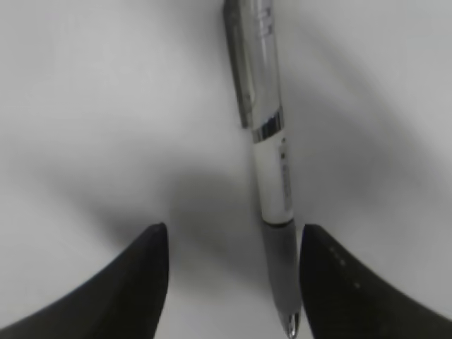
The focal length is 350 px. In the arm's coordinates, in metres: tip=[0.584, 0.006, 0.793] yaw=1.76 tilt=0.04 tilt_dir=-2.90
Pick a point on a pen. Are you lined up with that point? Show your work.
Pen: at (272, 183)
Spot straight below the gripper: (232, 229)
Offset right in the picture ≈ 0.014 m
Offset up in the picture ≈ 0.023 m
Picture right, in the arm's axes = (cos(yaw), sin(yaw)) = (cos(1.76), sin(1.76)) = (-0.188, 0.982)
Picture up, in the arm's axes = (-sin(yaw), cos(yaw)) = (-0.982, -0.188)
Move = offset right × picture right + offset up × picture up = 0.014 × (-0.188, 0.982) + 0.023 × (-0.982, -0.188) = (-0.025, 0.009) m
Target = tip + move = (0.584, 0.006) + (-0.025, 0.009) = (0.559, 0.015) m
Length of the move = √((-0.025)² + 0.009²) = 0.027 m
Lined up (within 0.02 m)? 0.027 ≥ 0.02, so no
